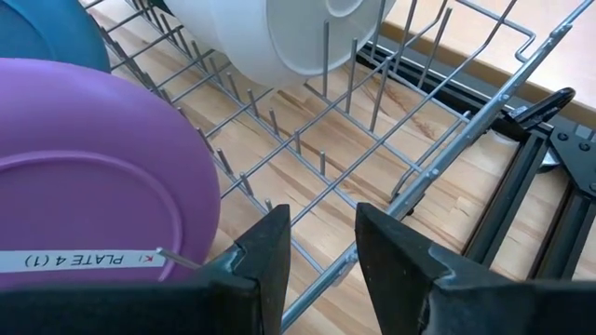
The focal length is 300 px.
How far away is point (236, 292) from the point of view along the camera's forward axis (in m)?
0.043

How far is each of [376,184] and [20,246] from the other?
0.921 feet

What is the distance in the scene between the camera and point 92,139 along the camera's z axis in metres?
0.140

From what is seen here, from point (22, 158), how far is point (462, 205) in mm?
339

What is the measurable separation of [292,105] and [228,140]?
9.0 cm

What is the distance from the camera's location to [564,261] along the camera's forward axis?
26.8cm

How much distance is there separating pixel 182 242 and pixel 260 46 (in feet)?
0.484

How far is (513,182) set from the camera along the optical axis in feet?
0.992

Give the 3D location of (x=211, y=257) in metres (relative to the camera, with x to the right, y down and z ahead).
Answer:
(-0.085, 0.088, 0.295)

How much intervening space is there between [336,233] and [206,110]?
21.9 centimetres

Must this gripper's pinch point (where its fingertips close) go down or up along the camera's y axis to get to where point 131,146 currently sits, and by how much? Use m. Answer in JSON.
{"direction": "up", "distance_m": 0.029}

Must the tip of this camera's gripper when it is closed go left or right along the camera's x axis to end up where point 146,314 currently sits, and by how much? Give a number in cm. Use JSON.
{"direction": "left", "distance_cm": 2.8}

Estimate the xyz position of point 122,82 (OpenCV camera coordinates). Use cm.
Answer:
(-9.1, -4.4, 15.5)

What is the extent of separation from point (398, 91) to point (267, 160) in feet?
0.608

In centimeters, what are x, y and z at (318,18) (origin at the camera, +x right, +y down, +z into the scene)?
(1.5, -11.7, 23.7)

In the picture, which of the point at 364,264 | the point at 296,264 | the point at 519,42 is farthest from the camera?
the point at 519,42

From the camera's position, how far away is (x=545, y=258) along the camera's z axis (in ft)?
0.894

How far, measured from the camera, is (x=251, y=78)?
254 millimetres

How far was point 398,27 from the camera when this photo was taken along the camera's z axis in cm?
43.1

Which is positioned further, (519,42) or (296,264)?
(519,42)

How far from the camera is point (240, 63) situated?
23.7 centimetres

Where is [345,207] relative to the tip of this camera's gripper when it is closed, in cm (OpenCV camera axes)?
(3.8, 2.3, 20.4)

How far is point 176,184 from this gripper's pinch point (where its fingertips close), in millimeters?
107

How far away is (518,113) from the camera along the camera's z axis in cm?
33.2

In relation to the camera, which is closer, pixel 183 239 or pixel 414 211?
pixel 183 239

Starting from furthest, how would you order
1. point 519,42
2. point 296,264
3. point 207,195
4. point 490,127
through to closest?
point 519,42
point 490,127
point 296,264
point 207,195

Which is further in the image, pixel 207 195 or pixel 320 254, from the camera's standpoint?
pixel 320 254
